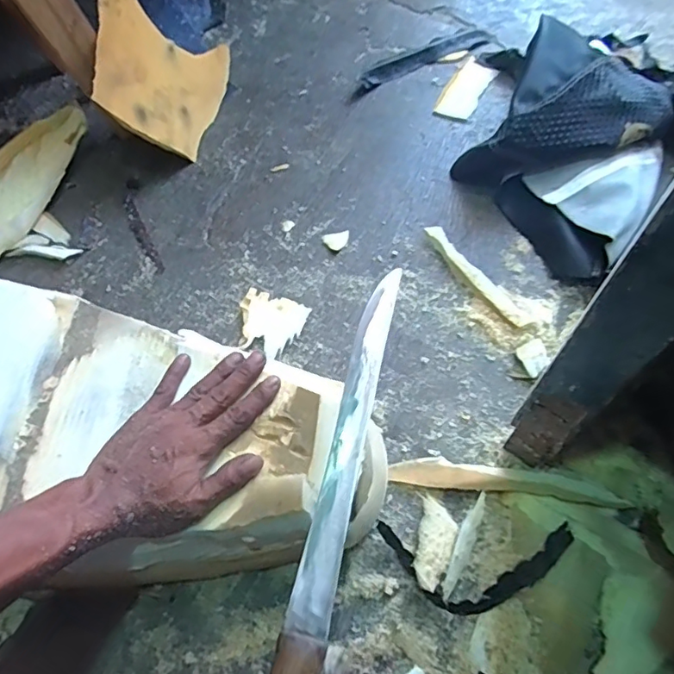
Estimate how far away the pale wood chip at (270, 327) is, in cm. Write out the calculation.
Edge pixels: (239, 303), (304, 326)
Real span ≈ 8.5 cm
Apparent span = √((304 − 239)² + (326 − 303)²) = 69 px
Focal length ≈ 540 px
Distance = focal length × real span ÷ apparent span = 540 × 8.5 ÷ 69 = 66.5 cm
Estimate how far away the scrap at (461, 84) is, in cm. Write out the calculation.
Edge pixels: (473, 55), (435, 114)
Real span ≈ 11.1 cm
Apparent span = √((473 − 435)² + (114 − 55)²) = 70 px
Distance = focal length × real span ÷ apparent span = 540 × 11.1 ÷ 70 = 85.6 cm
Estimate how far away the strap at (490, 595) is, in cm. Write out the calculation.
Edge pixels: (381, 536), (573, 538)
Real span ≈ 18.7 cm
Apparent span = √((573 − 381)² + (538 − 536)²) = 192 px
Distance = focal length × real span ÷ apparent span = 540 × 18.7 ÷ 192 = 52.6 cm
